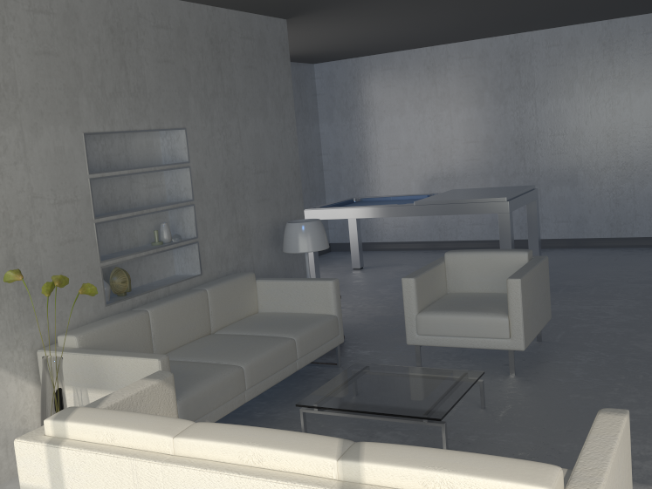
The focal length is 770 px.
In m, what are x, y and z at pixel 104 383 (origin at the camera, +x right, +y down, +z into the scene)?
(-1.07, 0.67, 3.69)

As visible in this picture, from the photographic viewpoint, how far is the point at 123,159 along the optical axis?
4.82 m

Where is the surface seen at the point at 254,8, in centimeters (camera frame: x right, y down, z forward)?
(-52, -172, 558)

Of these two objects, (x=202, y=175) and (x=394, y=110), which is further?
(x=394, y=110)

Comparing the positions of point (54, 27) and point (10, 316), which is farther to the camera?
point (54, 27)

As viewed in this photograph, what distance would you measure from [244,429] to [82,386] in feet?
5.54

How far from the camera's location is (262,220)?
5.87 meters

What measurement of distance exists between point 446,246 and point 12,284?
6689mm

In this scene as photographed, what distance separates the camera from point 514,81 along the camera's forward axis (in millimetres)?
9037

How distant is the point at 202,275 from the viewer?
17.0ft

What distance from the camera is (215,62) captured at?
17.6 ft

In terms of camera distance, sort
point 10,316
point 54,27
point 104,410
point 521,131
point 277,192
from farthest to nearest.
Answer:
point 521,131
point 277,192
point 54,27
point 10,316
point 104,410

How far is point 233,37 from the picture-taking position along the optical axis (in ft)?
18.2

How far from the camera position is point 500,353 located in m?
5.19

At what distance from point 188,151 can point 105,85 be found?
2.74ft

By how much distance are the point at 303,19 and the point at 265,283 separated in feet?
7.75

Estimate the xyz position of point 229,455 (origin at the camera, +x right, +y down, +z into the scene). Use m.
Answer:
(-0.28, 0.63, 2.29)

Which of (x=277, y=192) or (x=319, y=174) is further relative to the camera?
(x=319, y=174)

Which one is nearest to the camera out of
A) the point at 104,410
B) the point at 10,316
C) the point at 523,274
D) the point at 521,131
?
the point at 104,410

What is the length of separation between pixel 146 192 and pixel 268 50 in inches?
66.4

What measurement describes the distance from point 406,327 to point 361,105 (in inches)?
216

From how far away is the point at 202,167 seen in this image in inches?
205

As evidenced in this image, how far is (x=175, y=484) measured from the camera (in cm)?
231
